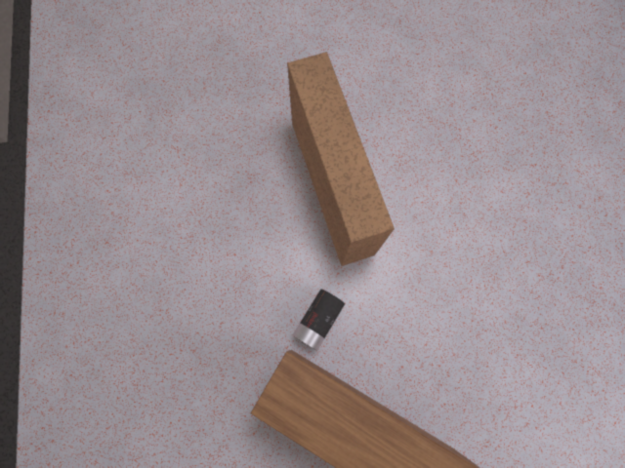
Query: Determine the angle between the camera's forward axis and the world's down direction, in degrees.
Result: 14 degrees
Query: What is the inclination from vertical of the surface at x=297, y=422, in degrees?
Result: 90 degrees
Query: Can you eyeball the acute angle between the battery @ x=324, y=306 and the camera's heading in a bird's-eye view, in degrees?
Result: 30 degrees
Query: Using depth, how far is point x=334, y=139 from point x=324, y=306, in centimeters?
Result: 18.1 cm
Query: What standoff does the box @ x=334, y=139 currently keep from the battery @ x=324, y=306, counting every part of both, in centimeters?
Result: 3.7 cm
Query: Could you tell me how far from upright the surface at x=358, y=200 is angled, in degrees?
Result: 90 degrees
